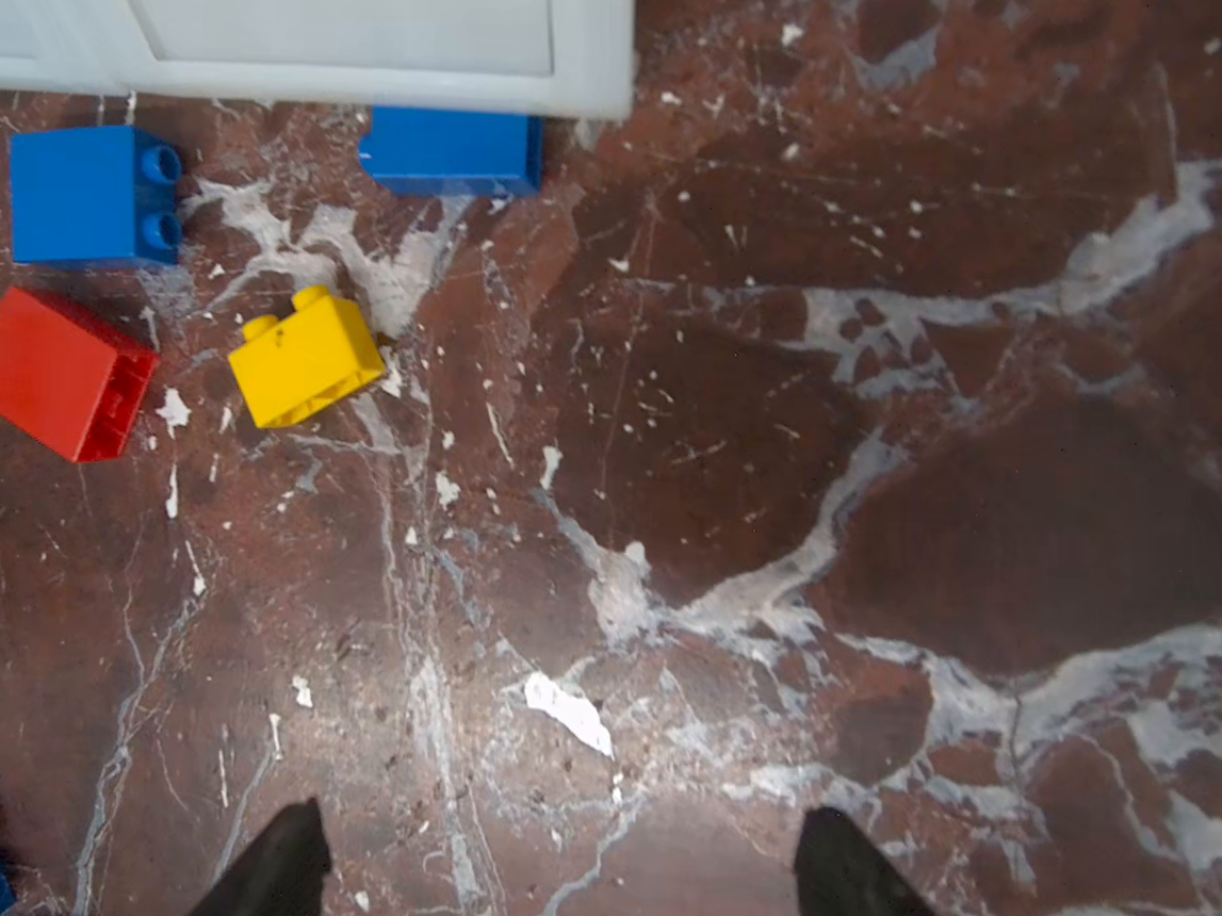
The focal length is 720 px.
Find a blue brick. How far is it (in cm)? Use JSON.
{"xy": [91, 180], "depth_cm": 18.7}
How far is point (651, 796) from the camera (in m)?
0.180
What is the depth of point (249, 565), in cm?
20.0
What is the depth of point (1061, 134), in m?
0.155
